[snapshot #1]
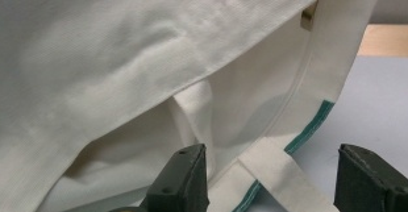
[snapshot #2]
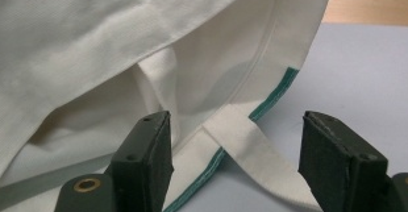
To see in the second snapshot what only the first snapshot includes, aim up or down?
up
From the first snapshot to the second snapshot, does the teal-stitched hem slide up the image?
yes
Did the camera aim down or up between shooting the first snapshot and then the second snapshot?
down
